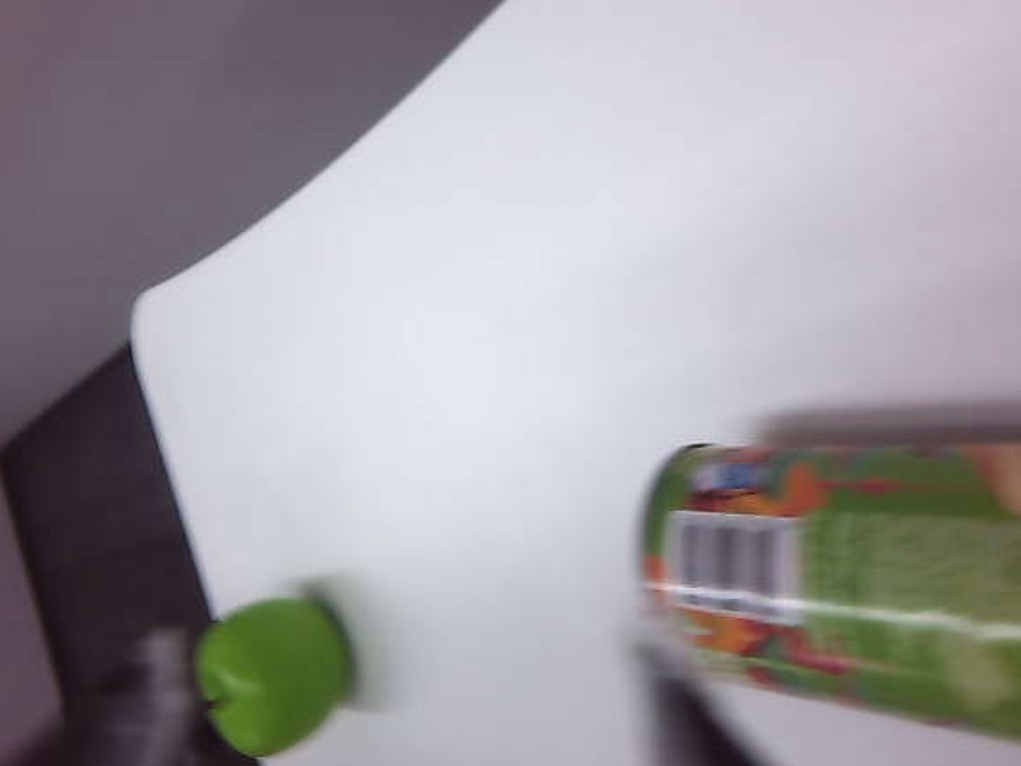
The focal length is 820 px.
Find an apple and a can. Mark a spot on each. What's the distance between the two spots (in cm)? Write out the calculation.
Apple: at (274, 673), depth ~ 42.5 cm
Can: at (849, 592), depth ~ 18.3 cm
Gap in the image plane ~ 21.7 cm
Depth gap = 42.5 - 18.3 = 24.2 cm
Straight-line distance = sqrt(gap in the image plane**2 + depth gap**2) = sqrt(21.7**2 + 24.2**2) = 32.5 cm
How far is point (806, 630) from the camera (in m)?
0.190
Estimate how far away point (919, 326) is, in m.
0.228
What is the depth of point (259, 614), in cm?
44.8
